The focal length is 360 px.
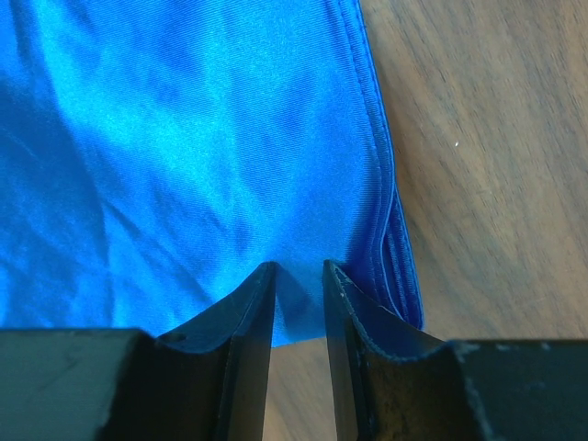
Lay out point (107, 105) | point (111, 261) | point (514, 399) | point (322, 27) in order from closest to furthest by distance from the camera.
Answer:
point (514, 399)
point (322, 27)
point (107, 105)
point (111, 261)

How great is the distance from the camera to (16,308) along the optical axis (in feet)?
0.620

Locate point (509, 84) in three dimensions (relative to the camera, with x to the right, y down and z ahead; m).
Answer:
(0.070, -0.047, 0.120)

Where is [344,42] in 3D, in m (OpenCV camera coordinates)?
(0.015, -0.063, 0.123)

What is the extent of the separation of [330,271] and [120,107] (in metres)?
0.107

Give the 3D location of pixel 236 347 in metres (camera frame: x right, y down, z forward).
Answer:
(-0.013, 0.024, 0.070)

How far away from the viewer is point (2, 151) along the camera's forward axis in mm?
161

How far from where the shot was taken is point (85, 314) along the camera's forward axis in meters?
0.183

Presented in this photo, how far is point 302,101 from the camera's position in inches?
5.16

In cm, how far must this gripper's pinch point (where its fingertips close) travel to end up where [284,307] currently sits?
2.2

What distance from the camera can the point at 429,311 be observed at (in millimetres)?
152

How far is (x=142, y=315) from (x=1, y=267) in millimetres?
79

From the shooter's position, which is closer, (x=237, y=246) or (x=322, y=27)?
(x=322, y=27)

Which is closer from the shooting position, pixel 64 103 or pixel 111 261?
pixel 64 103

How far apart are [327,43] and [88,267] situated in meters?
0.148

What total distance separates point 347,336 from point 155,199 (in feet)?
0.360

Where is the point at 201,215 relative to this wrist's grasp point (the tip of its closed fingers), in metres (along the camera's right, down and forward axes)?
(-0.041, -0.022, 0.004)

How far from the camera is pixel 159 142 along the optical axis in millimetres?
147

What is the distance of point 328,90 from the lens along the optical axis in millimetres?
128

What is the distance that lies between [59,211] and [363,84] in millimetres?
147

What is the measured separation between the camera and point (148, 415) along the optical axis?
0.039 m

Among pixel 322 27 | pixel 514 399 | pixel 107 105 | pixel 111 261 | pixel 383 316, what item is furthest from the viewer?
pixel 111 261

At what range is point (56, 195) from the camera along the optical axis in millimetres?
164

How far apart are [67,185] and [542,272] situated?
203 mm

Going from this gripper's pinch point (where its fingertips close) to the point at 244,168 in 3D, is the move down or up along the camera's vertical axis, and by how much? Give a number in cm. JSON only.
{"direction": "up", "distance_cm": 4.1}

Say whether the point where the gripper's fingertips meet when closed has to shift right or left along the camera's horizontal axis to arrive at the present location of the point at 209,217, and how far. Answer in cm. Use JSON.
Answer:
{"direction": "left", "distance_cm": 3.7}
